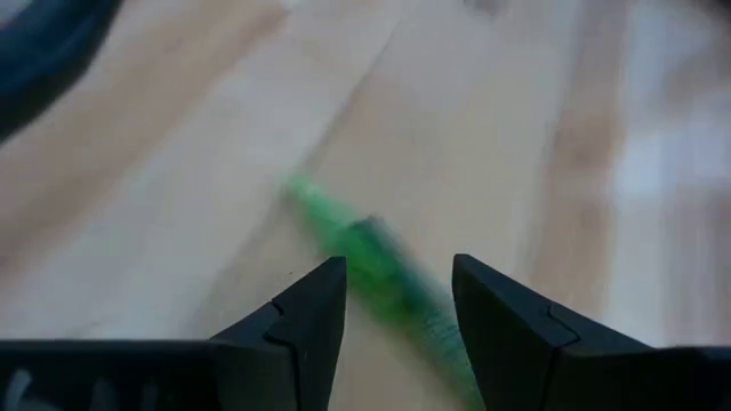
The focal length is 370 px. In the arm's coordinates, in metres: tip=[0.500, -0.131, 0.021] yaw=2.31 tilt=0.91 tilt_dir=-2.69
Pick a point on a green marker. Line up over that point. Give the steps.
Green marker: pixel (404, 300)
Where the gripper would land: (382, 288)
Error right in the image ≈ 0.008 m
Error up in the image ≈ -0.003 m
Image right, in the arm's axes = (cos(yaw), sin(yaw)) = (cos(2.31), sin(2.31)) = (-0.674, 0.739)
Image up, in the arm's axes = (-sin(yaw), cos(yaw)) = (-0.739, -0.674)
Move = error right × image right + error up × image up = 0.008 × (-0.674, 0.739) + (-0.003) × (-0.739, -0.674) = (-0.003, 0.008) m
New position = tip + move = (0.500, -0.131) + (-0.003, 0.008) = (0.497, -0.123) m
Length of the move = √((-0.003)² + 0.008²) = 0.009 m
Lined up before moving (within 0.02 m)? 0.009 < 0.02, so yes
